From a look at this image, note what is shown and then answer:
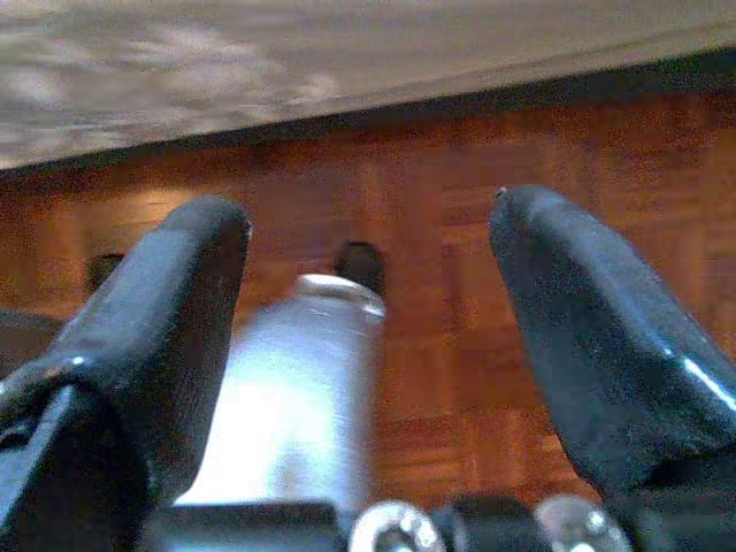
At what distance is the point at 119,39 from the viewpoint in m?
0.307

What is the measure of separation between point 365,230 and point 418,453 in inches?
14.55

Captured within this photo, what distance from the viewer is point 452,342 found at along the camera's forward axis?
2.317ft

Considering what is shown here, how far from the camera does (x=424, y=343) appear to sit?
0.712 meters

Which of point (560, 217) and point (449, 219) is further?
point (449, 219)

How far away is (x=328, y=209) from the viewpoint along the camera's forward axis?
0.671 m

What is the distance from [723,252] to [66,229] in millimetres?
986

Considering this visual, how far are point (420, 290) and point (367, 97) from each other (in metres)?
0.330

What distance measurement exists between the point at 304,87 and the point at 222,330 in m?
0.377

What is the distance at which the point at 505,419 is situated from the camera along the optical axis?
2.349 ft

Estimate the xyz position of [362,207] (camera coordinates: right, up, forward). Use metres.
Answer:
(-0.003, 0.092, 0.670)

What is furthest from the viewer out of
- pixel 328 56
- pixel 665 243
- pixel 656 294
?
pixel 665 243

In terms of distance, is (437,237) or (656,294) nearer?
(656,294)

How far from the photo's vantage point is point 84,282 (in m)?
0.721

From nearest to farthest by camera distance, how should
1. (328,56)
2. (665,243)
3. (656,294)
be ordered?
(656,294)
(328,56)
(665,243)

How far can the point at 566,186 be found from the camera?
66.3 centimetres

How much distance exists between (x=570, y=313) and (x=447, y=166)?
623 mm

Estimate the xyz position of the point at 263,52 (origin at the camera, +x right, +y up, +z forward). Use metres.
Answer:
(-0.076, 0.165, 0.345)

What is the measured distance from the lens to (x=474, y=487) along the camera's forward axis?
0.744 m

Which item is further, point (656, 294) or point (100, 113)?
point (100, 113)

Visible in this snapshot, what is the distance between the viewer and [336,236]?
0.679m

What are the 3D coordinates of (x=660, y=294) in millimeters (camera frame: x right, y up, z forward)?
(39, -3, 61)

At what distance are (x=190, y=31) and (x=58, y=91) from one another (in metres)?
0.136
